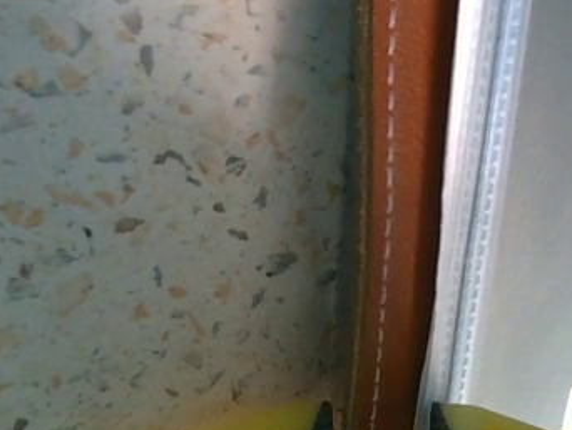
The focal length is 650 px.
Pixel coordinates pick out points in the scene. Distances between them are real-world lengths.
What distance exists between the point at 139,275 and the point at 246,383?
0.024 metres

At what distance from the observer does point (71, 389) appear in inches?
3.18

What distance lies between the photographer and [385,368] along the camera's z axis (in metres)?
0.077

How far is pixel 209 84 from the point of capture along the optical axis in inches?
2.93

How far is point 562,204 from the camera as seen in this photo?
8.1 cm

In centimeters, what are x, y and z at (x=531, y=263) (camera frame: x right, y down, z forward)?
(3.1, 0.6, 8.0)

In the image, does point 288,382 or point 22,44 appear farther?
point 288,382

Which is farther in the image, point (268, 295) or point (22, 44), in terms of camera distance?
point (268, 295)

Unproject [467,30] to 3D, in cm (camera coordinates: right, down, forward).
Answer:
(1.8, -1.8, 6.3)

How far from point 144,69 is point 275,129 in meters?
0.017

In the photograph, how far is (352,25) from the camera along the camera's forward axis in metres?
0.079

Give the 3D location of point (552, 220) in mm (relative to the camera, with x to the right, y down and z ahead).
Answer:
(34, 1, 80)

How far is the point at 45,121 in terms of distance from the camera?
0.225ft

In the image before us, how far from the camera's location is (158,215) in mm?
77

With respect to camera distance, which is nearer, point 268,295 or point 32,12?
point 32,12

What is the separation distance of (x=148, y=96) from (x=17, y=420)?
0.040m

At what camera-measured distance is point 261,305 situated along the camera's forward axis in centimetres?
8.8

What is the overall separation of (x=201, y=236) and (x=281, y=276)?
13 millimetres

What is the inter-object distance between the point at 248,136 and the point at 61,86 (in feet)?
0.069

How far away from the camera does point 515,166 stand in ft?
0.234
